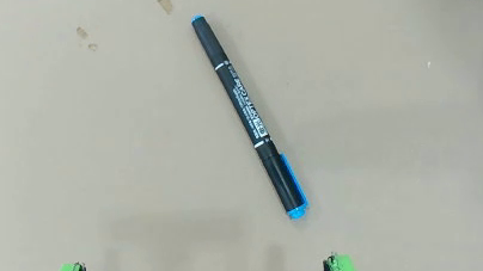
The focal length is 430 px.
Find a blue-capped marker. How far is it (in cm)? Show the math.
Position in the image: (277, 167)
Edge pixels: (201, 16), (301, 215)
Apparent size = √((301 - 201)² + (215 - 16)²) = 223 px
Actual size ≈ 13.1 cm
Distance = focal length × actual size / apparent size = 430 × 13.1 / 223 = 25.3 cm
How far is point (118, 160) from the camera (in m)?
0.259
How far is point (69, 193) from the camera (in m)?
0.261
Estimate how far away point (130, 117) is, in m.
0.260
